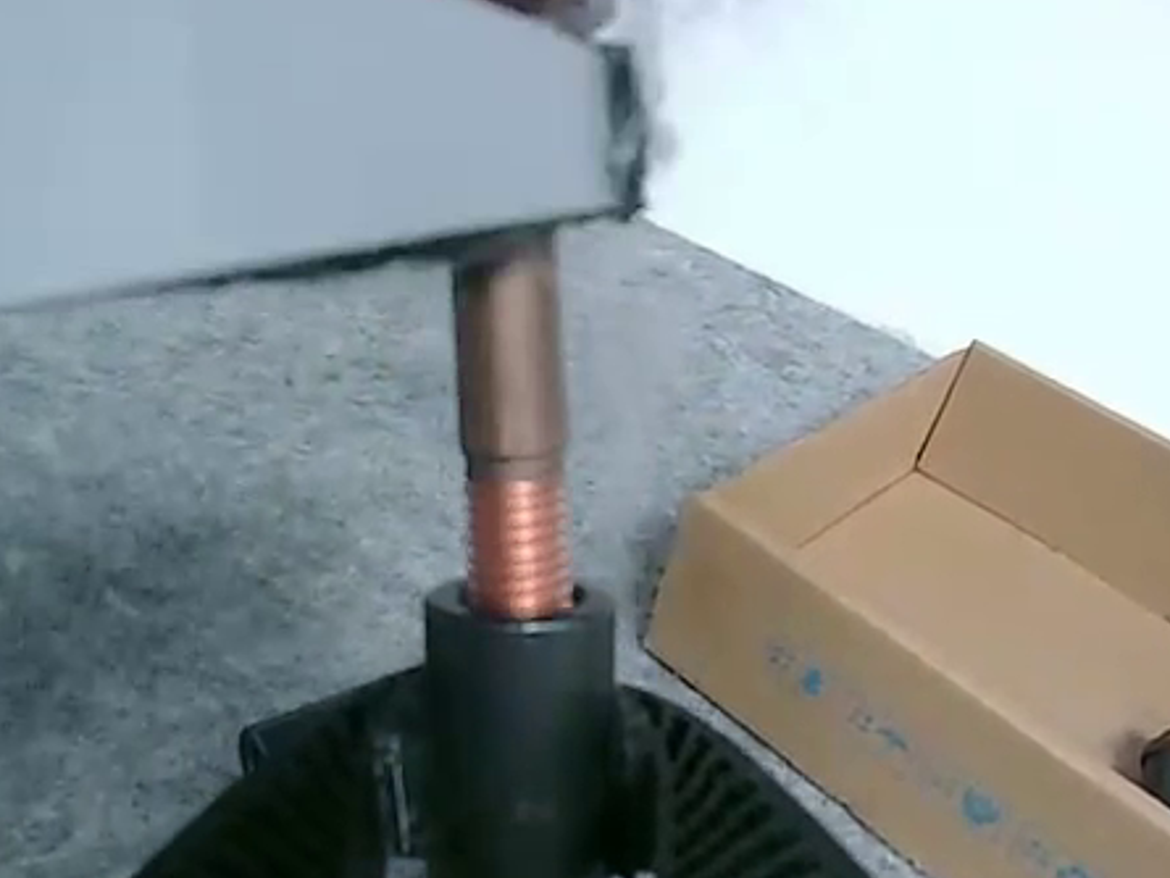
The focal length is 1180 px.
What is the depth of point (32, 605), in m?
0.279
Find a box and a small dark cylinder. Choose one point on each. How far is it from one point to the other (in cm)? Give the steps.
Box: at (976, 587), depth ≈ 35.5 cm
Small dark cylinder: at (519, 692), depth ≈ 10.9 cm
Offset in the image plane ≈ 12.4 cm
Depth offset = 35.5 - 10.9 = 24.6 cm
Total distance = sqrt(offset in the image plane^2 + depth offset^2) = sqrt(12.4^2 + 24.6^2) = 27.5 cm
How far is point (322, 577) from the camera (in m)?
0.306
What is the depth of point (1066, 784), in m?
0.232
